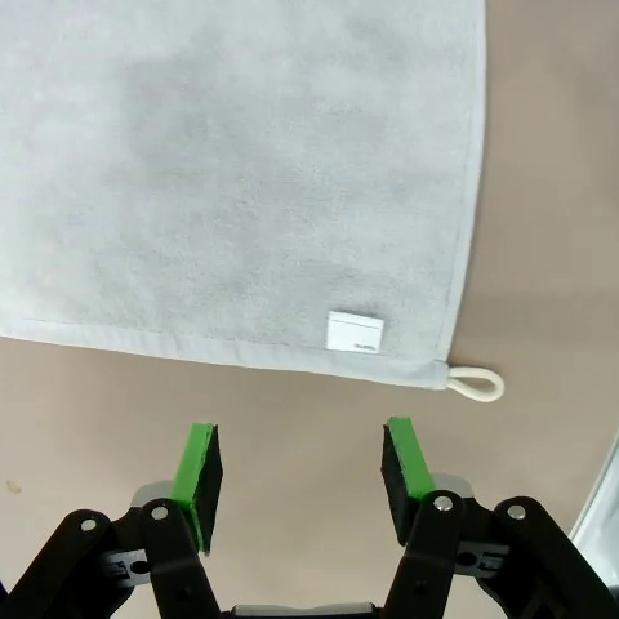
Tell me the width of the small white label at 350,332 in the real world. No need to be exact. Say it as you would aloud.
two centimetres

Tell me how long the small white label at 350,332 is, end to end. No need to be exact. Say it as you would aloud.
three centimetres

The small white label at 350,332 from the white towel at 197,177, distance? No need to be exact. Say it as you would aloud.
thirteen centimetres

